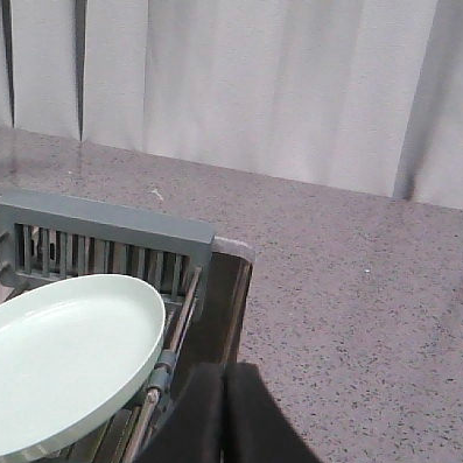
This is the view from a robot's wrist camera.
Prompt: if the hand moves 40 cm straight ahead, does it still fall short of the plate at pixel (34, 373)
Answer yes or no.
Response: No

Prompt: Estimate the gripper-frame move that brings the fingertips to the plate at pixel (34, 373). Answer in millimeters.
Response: 135 mm left, 152 mm down and 253 mm forward

